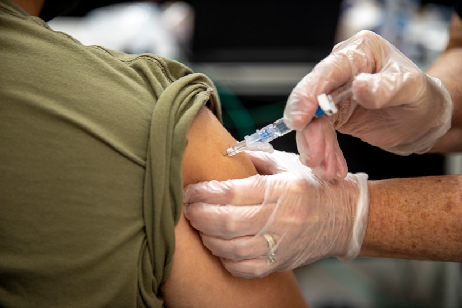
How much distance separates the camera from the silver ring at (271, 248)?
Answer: 21.0 in.
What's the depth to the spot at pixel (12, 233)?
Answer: 18.0 in.
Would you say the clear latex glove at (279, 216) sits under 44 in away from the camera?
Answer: Yes.
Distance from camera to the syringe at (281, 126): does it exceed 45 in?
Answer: No.
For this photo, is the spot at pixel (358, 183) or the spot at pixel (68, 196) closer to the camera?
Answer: The spot at pixel (68, 196).
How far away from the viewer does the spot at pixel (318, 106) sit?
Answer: 20.3 in.
